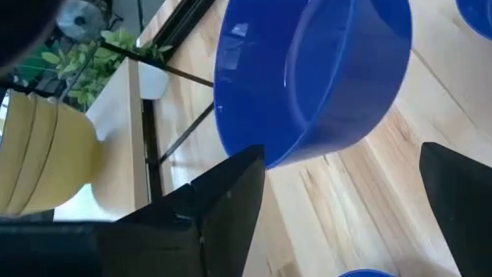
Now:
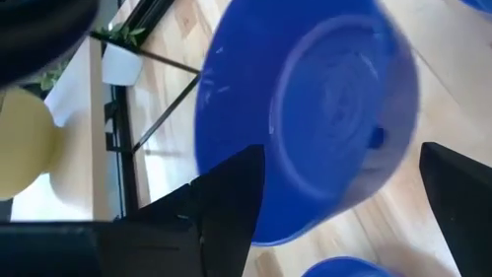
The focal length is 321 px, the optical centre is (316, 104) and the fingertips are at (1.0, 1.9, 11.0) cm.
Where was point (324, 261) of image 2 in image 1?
[348, 273]
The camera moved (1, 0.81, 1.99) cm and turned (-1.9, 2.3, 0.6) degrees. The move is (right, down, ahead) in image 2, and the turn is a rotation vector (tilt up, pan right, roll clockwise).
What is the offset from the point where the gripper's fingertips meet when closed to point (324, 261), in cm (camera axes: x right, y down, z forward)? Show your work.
Match in image 1: (348, 273)
Lens distortion: small
Without the rotation = (348, 273) rotated by (1.9, -2.3, -0.6) degrees = (336, 259)
Shift in x = 336 − 324 = 12 px
Pixels from centre = 336 − 316 = 20 px
Depth = (focal length × move right − pixels from centre × move ahead) ÷ shift = (321 × 1 − 20 × 1.99) ÷ 12 = (321 − 39.8) ÷ 12 = 281.2 ÷ 12 = 23.4 cm
Right of the camera ≈ 0.6 cm
Down from the camera ≈ 11.6 cm
Offset = (right, down, depth) − fingertips = (0.6, 11.6, 23.4) − (1.0, 1.9, 11.0) = (-0.4, 9.7, 12.4) cm
Between the fingers? no
